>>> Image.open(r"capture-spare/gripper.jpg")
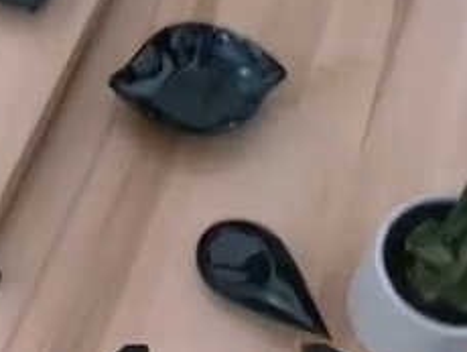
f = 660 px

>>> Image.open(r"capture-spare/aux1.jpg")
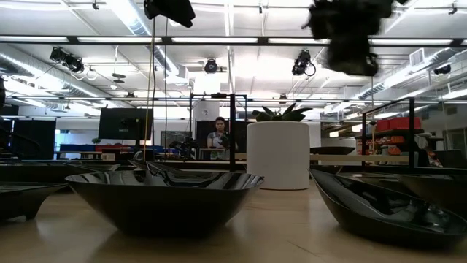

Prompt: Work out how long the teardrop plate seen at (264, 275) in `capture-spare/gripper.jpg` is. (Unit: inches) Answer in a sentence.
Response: I'd guess 2.9 inches.

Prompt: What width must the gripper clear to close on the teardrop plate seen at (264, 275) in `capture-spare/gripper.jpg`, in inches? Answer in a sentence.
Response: My estimate is 1.7 inches.

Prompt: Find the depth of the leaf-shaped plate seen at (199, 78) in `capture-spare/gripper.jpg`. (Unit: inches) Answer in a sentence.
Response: It's 16.3 inches away.

